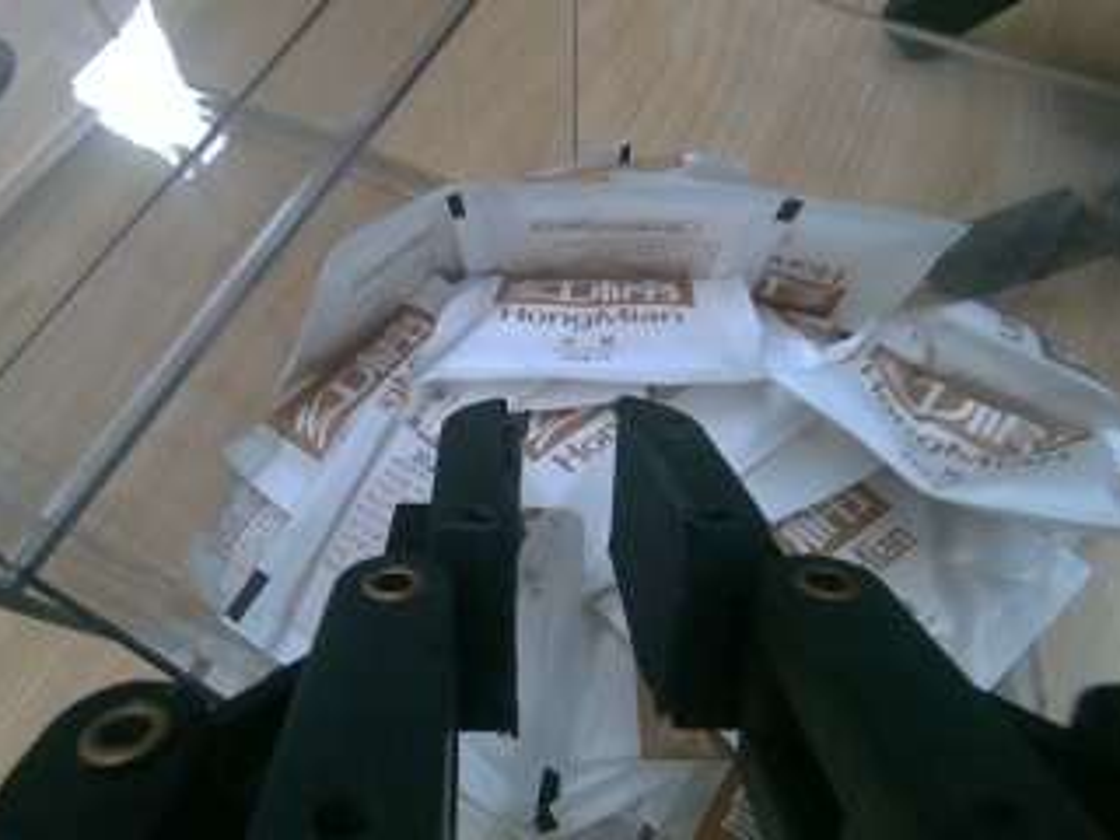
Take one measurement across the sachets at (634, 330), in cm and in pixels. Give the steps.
Real span ≈ 6.6 cm
Edge pixels: (435, 330), (761, 330)
Span in the image = 761 - 435 = 326 px
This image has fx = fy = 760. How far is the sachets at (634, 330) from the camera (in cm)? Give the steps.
Depth = focal length * real span / span in the image = 760 * 6.6 / 326 = 15.4 cm
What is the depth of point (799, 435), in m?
0.14
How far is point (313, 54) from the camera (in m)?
0.28
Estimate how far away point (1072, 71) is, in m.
0.25
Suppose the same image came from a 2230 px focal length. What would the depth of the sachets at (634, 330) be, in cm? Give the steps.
Depth = focal length * real span / span in the image = 2230 * 6.6 / 326 = 45.1 cm
